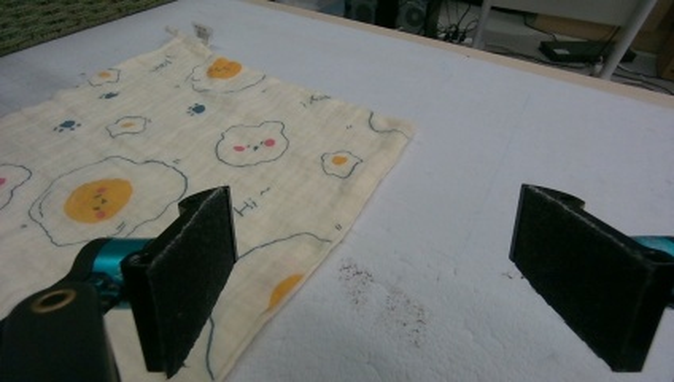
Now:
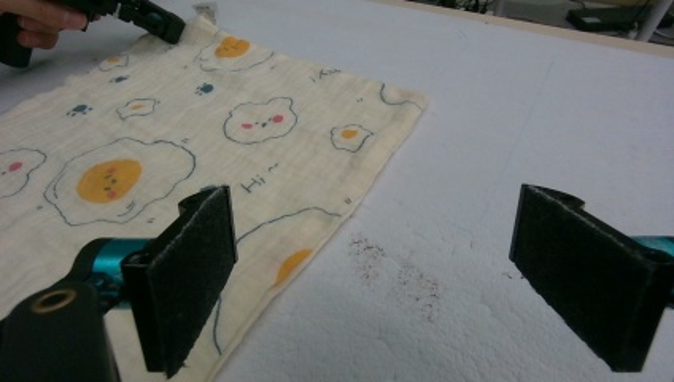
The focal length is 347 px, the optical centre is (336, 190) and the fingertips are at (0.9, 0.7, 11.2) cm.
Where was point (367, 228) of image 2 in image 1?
[357, 254]
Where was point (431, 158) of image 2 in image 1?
[417, 186]
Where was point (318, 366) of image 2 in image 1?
out of view
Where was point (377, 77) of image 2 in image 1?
[366, 104]
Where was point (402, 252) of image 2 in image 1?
[390, 278]
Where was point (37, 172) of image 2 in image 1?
[22, 189]
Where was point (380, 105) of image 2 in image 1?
[369, 132]
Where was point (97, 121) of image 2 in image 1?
[86, 138]
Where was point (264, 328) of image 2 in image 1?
[256, 353]
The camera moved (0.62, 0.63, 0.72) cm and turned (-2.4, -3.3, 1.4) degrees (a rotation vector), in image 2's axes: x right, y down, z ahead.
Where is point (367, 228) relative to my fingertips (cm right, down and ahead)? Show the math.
Match in image 1: (357, 254)
Lens distortion: small
With the camera's turn undone = (357, 254) rotated by (2.4, 3.3, -1.4) degrees = (378, 239)
Disparity in x = 378 − 367 = 11 px
Pixels from centre = 378 − 336 = 42 px
Depth = (focal length × move right − pixels from centre × move ahead) / disparity = (347 × 0.62 − 42 × 0.72) / 11 = (215.14 − 30.24) / 11 = 184.9 / 11 = 16.8 cm
Right of the camera = (x − centre x) × depth / focal length = (367 − 336) × 16.8 / 347 = 1.5 cm
Down from the camera = (y − centre y) × depth / focal length = (228 − 190) × 16.8 / 347 = 1.8 cm
From the fingertips = (right, down, depth) − fingertips = (1.5, 1.8, 16.8) − (0.9, 0.7, 11.2) = (0.6, 1.1, 5.6) cm
If I closed now, would that point be between the fingertips? no
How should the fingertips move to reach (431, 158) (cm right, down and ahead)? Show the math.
Match in image 1: (417, 186)
Lens distortion: small
With the camera's turn undone = (417, 186) rotated by (2.4, 3.3, -1.4) degrees = (438, 169)
Disparity in y = 169 − 158 = 11 px
Pixels from centre = 169 − 190 = -21 px
Depth = (focal length × move down − pixels from centre × move ahead) / disparity = (347 × 0.63 − (-21) × 0.72) / 11 = (218.61 − (-15.12)) / 11 = 233.73 / 11 = 21.2 cm
Right of the camera = (x − centre x) × depth / focal length = (431 − 336) × 21.2 / 347 = 5.8 cm
Down from the camera = (y − centre y) × depth / focal length = (158 − 190) × 21.2 / 347 = -2.0 cm
From the fingertips = (right, down, depth) − fingertips = (5.8, -2.0, 21.2) − (0.9, 0.7, 11.2) = (4.9, -2.7, 10.0) cm
If I closed now, would that point be between the fingertips? no
